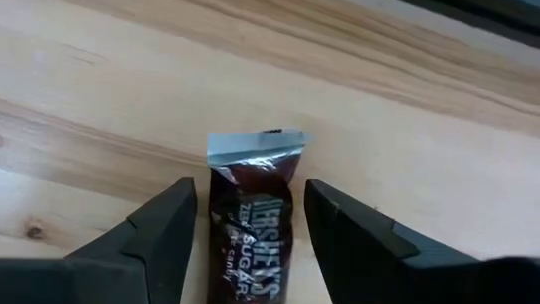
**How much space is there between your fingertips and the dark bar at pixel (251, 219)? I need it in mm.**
14

